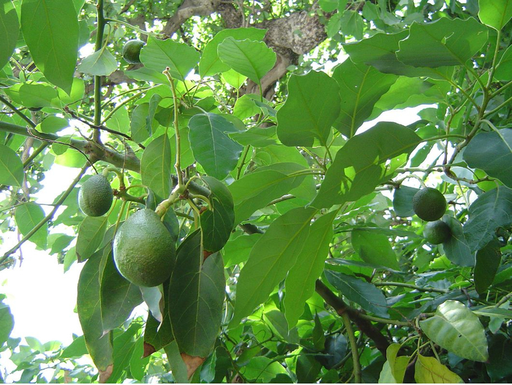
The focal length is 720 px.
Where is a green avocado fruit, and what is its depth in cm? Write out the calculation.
Position in the image: (144, 249)
Edges: (139, 210), (149, 286)
Apparent size = √((149 − 139)² + (286 − 210)²) = 77 px
True size ≈ 9.0 cm
Depth = focal length × true size / apparent size = 720 × 9.0 / 77 = 84.2 cm
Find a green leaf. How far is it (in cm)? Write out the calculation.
Position in the image: (197, 298)
Edges: (197, 230), (198, 356)
Apparent size = √((198 − 197)² + (356 − 230)²) = 126 px
True size ≈ 16.1 cm
Depth = focal length × true size / apparent size = 720 × 16.1 / 126 = 92.0 cm
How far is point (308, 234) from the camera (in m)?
1.091
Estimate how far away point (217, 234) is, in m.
0.944
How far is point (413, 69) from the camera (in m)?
1.019
